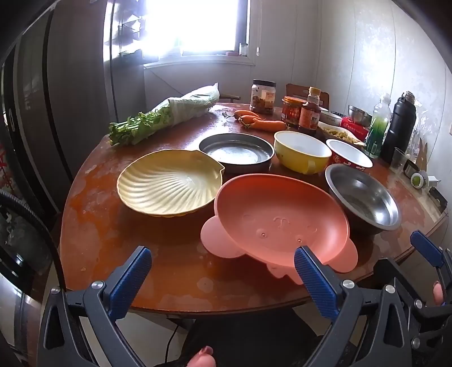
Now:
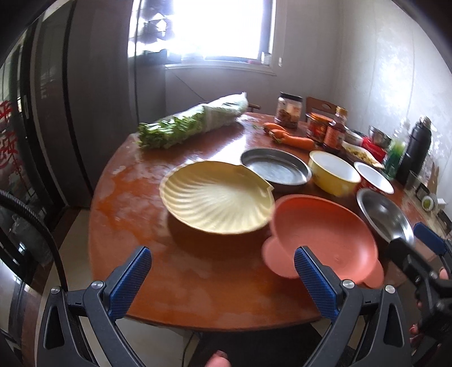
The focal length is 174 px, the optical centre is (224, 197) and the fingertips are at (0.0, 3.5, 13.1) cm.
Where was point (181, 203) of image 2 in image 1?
[135, 191]
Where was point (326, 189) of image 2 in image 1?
[292, 167]
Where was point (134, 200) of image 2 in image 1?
[99, 194]
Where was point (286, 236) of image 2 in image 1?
[236, 216]
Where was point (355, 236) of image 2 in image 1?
[322, 214]
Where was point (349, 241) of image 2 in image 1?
[314, 219]
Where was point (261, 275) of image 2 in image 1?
[209, 256]
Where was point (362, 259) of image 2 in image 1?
[330, 239]
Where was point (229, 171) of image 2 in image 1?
[186, 158]
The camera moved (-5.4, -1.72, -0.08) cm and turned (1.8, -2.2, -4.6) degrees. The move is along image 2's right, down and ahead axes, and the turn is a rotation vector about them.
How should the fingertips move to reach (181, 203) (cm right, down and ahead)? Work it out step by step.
In image 1: (135, 191)
Lens distortion: too large to triangulate
Estimated depth ≈ 22.2 cm
Right of the camera = (x - centre x) · depth / focal length = (181 - 224) · 22.2 / 174 = -5.5 cm
Down from the camera = (y - centre y) · depth / focal length = (203 - 197) · 22.2 / 174 = 0.8 cm
Offset = (right, down, depth) - fingertips = (-5.5, 0.8, 22.2) - (0.0, 3.5, 13.1) = (-5.5, -2.7, 9.1) cm
Between the fingers? no
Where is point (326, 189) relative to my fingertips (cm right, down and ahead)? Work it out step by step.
In image 1: (292, 167)
Lens distortion: too large to triangulate
Estimated depth ≈ 27.2 cm
Right of the camera ≈ 18.2 cm
Down from the camera ≈ -1.5 cm
Offset = (right, down, depth) - fingertips = (18.2, -1.5, 27.2) - (0.0, 3.5, 13.1) = (18.2, -5.0, 14.1) cm
Between the fingers? no
